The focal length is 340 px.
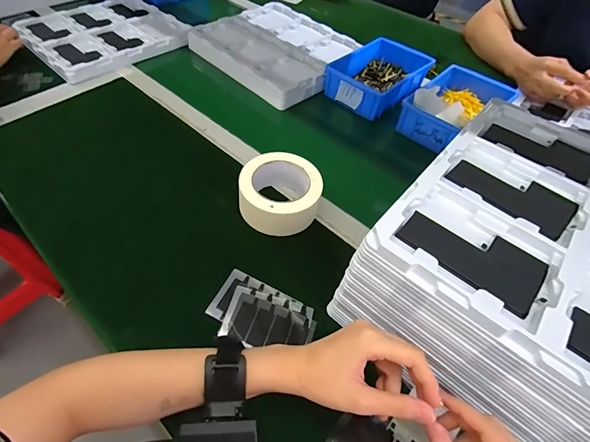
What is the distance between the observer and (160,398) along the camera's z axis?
284 millimetres

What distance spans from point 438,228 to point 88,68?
26.99 inches

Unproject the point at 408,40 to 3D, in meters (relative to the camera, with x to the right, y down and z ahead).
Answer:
(0.299, -0.485, 0.932)

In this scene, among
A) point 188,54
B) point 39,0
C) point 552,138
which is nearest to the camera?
point 552,138

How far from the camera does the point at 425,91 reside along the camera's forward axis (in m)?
0.597

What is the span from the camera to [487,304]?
0.878 ft

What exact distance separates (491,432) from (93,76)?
78.7 centimetres

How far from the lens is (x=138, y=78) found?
25.78 inches

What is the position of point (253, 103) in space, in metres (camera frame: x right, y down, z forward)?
(-0.093, -0.256, 0.723)

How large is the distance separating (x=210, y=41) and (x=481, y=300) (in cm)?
70.4

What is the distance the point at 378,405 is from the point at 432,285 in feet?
0.328

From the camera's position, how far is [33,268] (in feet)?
3.016

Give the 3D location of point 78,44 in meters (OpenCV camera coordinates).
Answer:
(-0.465, -0.380, 0.673)

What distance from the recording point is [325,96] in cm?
68.1

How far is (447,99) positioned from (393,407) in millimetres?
578

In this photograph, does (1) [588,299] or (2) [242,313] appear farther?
(2) [242,313]

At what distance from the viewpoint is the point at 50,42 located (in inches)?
26.03

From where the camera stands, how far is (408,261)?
0.910 feet

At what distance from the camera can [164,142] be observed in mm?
531

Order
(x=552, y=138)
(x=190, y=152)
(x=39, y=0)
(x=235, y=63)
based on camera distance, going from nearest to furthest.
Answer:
(x=552, y=138), (x=190, y=152), (x=235, y=63), (x=39, y=0)

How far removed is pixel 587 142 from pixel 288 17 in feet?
2.197

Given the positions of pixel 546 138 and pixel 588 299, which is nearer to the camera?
pixel 588 299

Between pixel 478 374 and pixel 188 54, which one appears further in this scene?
pixel 188 54
